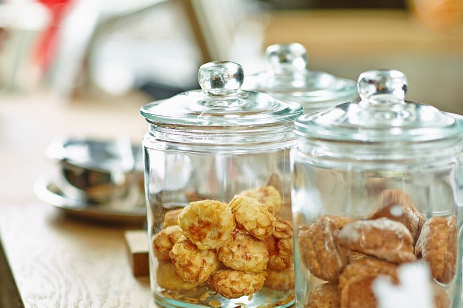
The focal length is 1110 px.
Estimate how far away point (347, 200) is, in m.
0.856
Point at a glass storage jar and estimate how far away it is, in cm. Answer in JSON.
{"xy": [377, 206], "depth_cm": 85.2}
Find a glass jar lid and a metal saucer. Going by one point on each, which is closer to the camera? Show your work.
Glass jar lid: pixel (383, 114), depth ≈ 83.4 cm
Metal saucer: pixel (92, 210), depth ≈ 130.5 cm
Comparison: 83.4 < 130.5
Answer: glass jar lid
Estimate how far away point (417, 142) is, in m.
0.819
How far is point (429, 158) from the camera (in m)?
0.841
